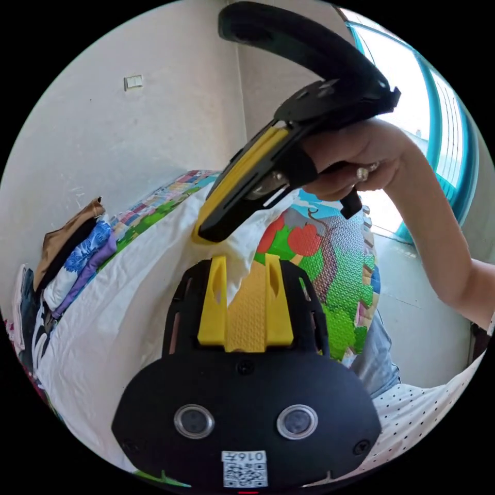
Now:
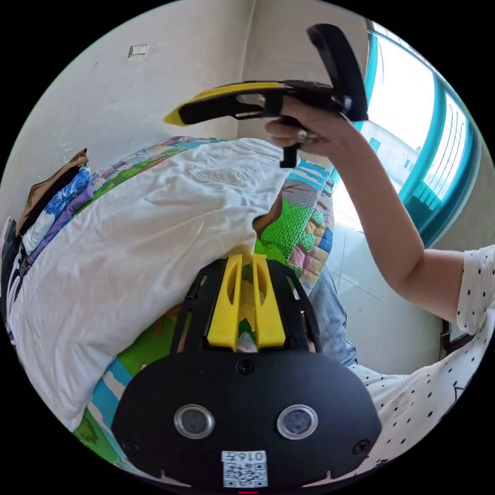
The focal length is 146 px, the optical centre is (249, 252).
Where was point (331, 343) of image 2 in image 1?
[380, 371]
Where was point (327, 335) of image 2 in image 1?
[376, 364]
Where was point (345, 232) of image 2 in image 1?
hidden
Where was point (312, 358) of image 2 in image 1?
on the gripper
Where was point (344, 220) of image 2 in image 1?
hidden
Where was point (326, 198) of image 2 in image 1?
[369, 232]
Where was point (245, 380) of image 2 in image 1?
on the gripper
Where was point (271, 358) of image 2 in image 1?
on the gripper
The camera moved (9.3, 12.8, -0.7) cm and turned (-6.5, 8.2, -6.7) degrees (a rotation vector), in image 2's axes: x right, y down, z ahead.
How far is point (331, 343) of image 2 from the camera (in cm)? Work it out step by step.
Same point in image 1: (380, 371)
Lens distortion: too large to triangulate
Estimated depth ≈ 40.8 cm
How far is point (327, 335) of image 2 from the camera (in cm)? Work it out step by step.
Same point in image 1: (376, 364)
Lens distortion: too large to triangulate
Estimated depth ≈ 41.8 cm
